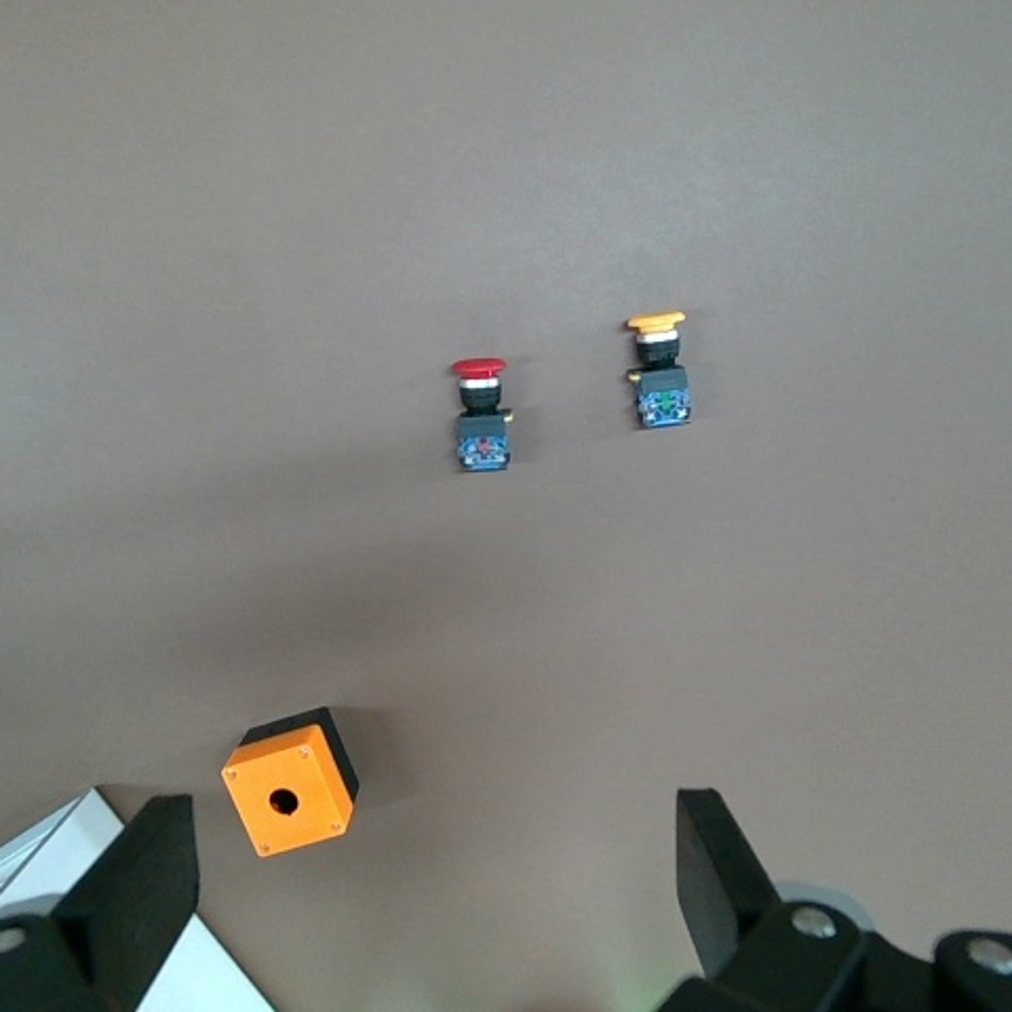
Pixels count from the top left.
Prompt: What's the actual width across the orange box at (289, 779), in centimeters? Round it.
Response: 9

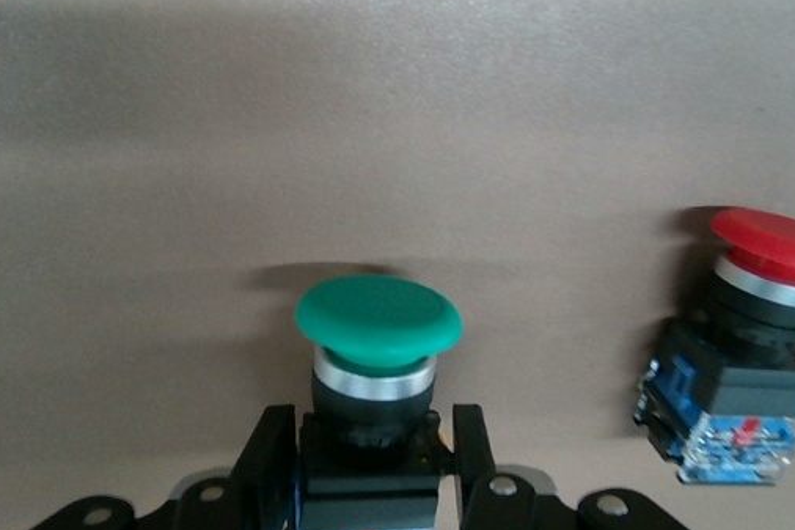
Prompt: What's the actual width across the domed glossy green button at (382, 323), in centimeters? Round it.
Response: 4

